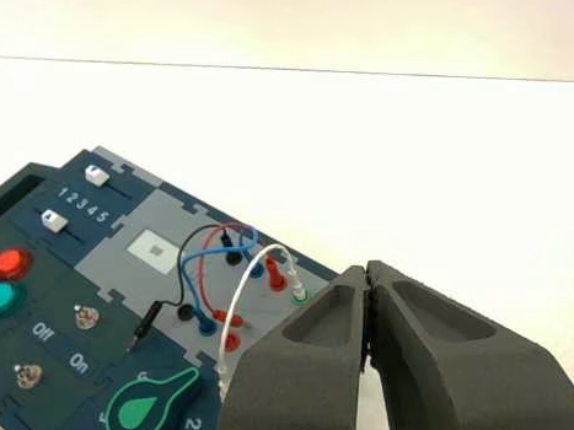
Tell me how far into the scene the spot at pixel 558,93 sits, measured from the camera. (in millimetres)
587 millimetres from the camera.
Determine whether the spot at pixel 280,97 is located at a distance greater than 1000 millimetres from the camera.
nope
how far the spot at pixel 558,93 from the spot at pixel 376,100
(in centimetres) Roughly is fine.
Looks like 22 centimetres.
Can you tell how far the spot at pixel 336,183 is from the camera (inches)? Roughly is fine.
Depth: 22 inches.
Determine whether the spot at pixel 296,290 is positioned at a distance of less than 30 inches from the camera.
yep
